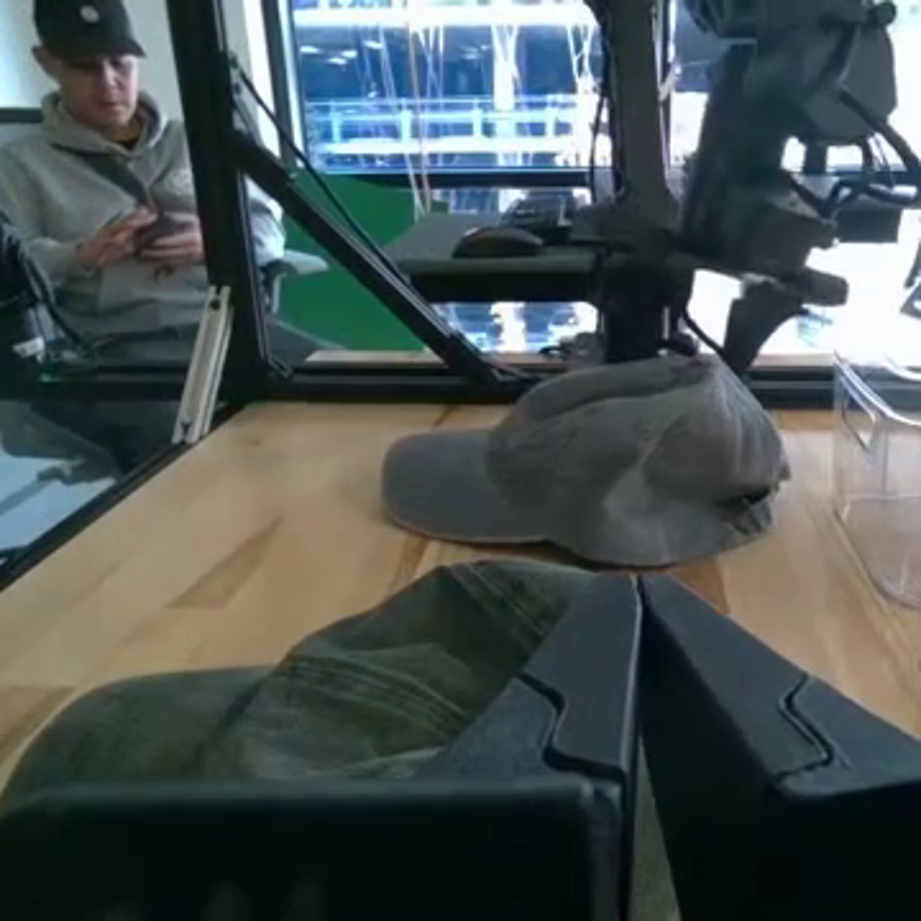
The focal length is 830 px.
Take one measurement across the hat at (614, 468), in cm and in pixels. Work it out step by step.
Real size ≈ 26.1 cm
Edge pixels: (384, 502), (781, 444)
Apparent size = sqrt((781 - 384)^2 + (502 - 444)^2) = 401 px
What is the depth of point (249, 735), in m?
0.329
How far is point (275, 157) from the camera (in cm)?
69.5
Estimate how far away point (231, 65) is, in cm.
67.1
